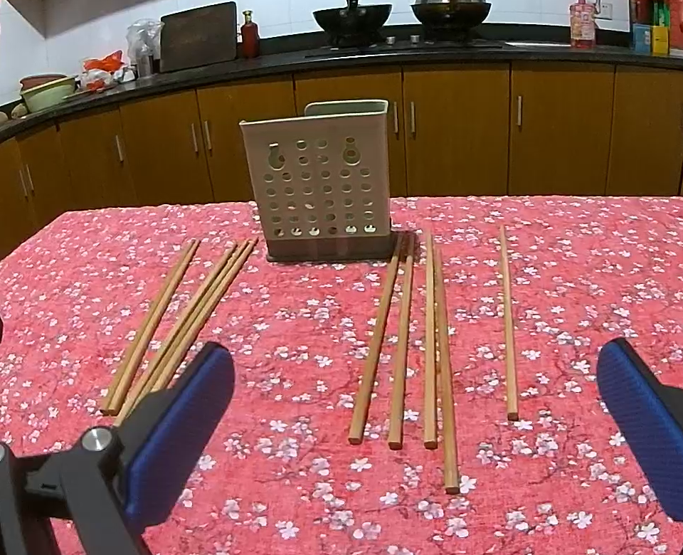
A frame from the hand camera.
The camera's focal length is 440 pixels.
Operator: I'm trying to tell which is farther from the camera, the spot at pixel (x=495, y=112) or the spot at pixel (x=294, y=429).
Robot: the spot at pixel (x=495, y=112)
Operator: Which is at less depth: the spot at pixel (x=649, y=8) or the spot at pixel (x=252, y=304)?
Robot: the spot at pixel (x=252, y=304)
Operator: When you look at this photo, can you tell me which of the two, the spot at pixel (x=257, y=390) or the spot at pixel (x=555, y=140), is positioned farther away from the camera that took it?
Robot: the spot at pixel (x=555, y=140)
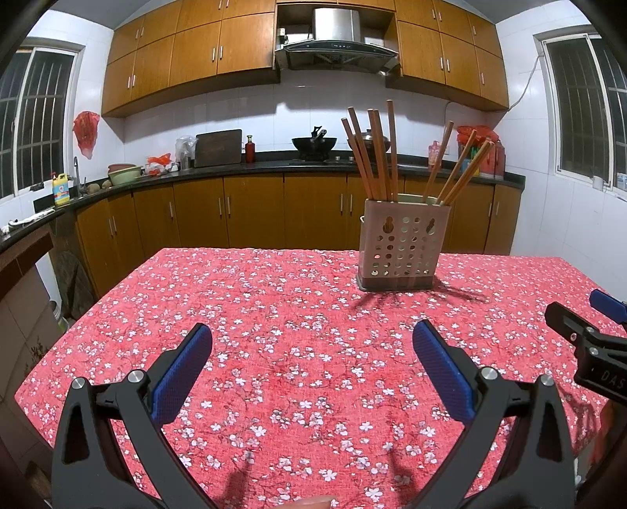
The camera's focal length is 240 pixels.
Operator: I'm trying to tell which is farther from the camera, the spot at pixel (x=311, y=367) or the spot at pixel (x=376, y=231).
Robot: the spot at pixel (x=376, y=231)
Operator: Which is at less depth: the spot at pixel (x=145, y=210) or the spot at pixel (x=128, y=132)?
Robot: the spot at pixel (x=145, y=210)
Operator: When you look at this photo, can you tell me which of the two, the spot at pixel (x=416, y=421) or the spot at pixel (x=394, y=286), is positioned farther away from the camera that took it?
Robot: the spot at pixel (x=394, y=286)
